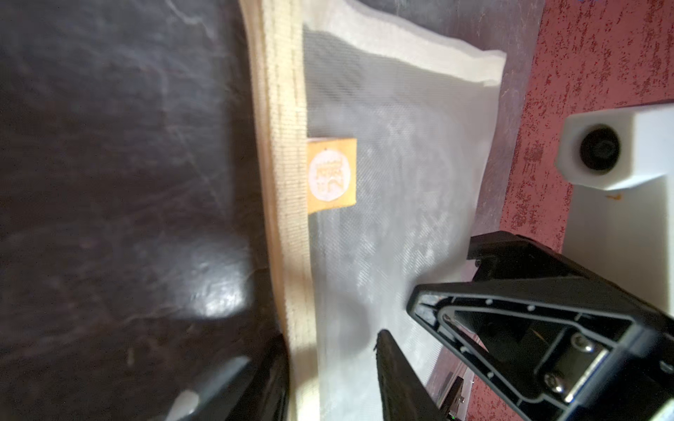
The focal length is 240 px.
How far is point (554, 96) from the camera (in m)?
0.492
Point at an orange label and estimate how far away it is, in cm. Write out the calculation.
Pixel: (331, 175)
Edges: (307, 176), (356, 176)
Apparent size = 356 - 307 = 49 px
Real size ~ 1.8 cm
Distance = focal length * real size / apparent size = 240 * 1.8 / 49 = 8.8 cm
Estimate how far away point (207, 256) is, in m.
0.067
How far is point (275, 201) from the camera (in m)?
0.073
